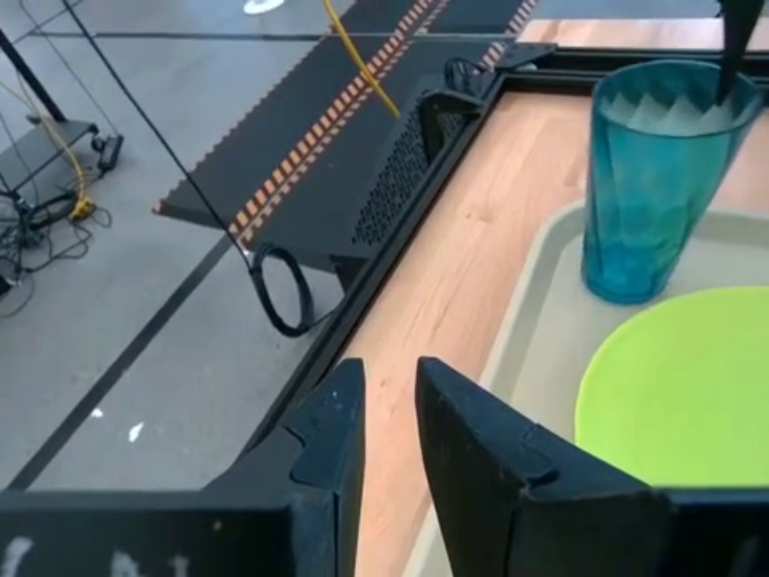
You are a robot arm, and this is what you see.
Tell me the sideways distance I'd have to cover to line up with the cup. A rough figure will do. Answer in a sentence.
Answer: To line the gripper up with the cup, it needs to move 17 cm right.
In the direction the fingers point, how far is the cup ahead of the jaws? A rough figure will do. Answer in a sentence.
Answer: The along-axis distance from the fingertips to the cup works out to 20 cm.
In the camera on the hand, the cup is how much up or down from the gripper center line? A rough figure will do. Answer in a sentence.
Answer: For the arm to point straight at the cup, its up/down shift in the gripper's own frame is 3 cm up.
